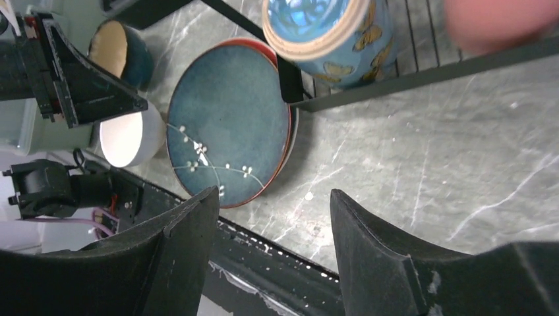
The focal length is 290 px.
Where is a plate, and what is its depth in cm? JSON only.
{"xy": [229, 118], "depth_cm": 38.7}
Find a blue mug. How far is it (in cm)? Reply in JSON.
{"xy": [331, 35], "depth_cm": 18.6}
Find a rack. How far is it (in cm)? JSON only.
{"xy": [434, 68], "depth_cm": 23.5}
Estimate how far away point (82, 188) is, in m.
0.494
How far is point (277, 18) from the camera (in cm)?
19.8
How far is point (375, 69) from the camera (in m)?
0.250
